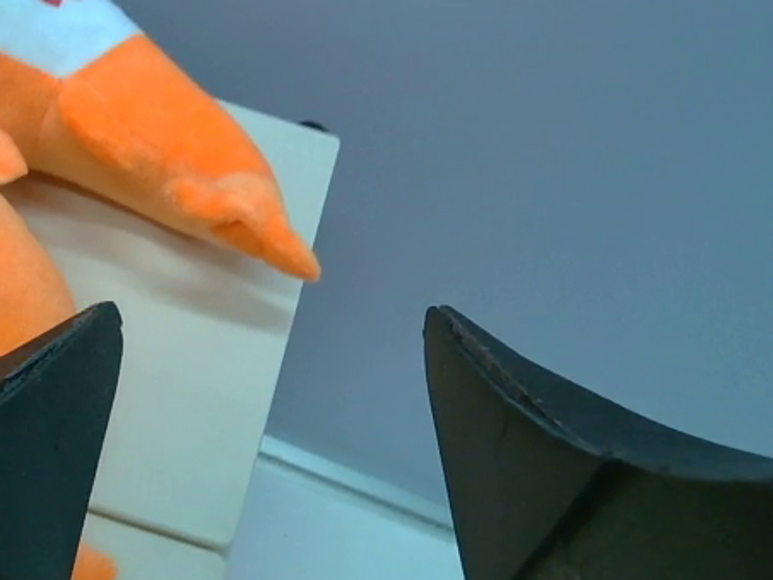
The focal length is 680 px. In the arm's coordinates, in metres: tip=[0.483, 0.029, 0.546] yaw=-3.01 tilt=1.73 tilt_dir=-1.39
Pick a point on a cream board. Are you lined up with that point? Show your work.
Cream board: at (207, 313)
Spot straight below the gripper: (196, 509)
Offset right in the image ≈ -0.006 m
Offset up in the image ≈ 0.077 m
Image right, in the arm's axes = (cos(yaw), sin(yaw)) = (cos(-3.01), sin(-3.01)) = (-0.991, -0.131)
Image up, in the arm's axes = (-sin(yaw), cos(yaw)) = (0.131, -0.991)
Move = offset right × image right + offset up × image up = -0.006 × (-0.991, -0.131) + 0.077 × (0.131, -0.991) = (0.016, -0.076) m
New position = tip + move = (0.483, 0.029) + (0.016, -0.076) = (0.499, -0.047) m
Distance to move = √(0.016² + (-0.076)²) = 0.078 m
Lined up (within 0.02 m)? 0.078 ≥ 0.02, so no
